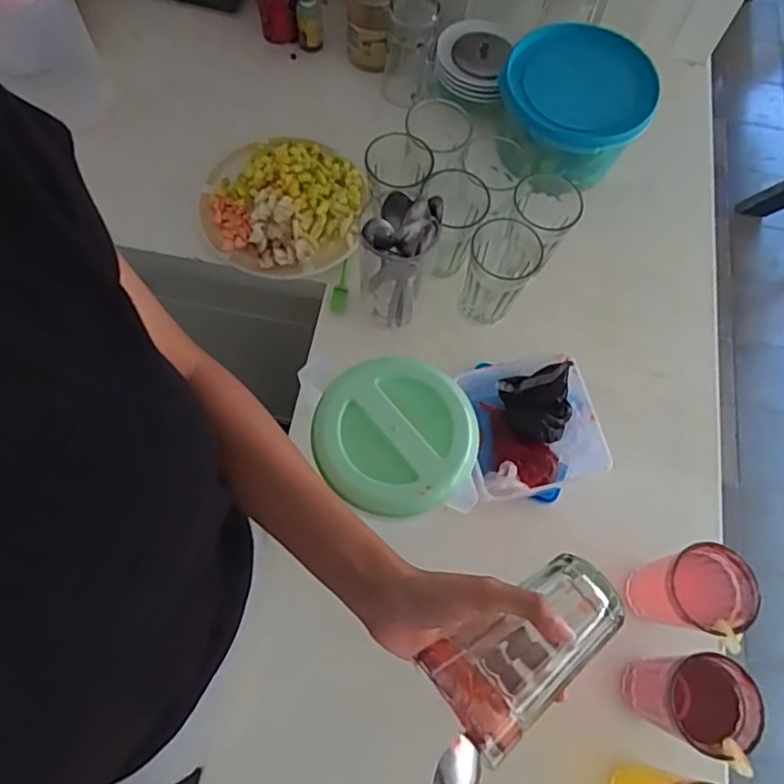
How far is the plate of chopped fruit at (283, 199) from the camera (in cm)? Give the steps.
Endpoints: (199, 207), (364, 207)
Real span ≈ 20.8 cm
Apparent span = 364 - 199 = 165 px
Focal length ≈ 590 px
Depth = focal length * real span / apparent span = 590 * 20.8 / 165 = 74.4 cm
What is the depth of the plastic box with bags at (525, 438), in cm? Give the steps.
Endpoints: (477, 457), (612, 457)
Real span ≈ 14.7 cm
Apparent span = 612 - 477 = 135 px
Depth = focal length * real span / apparent span = 590 * 14.7 / 135 = 64.2 cm
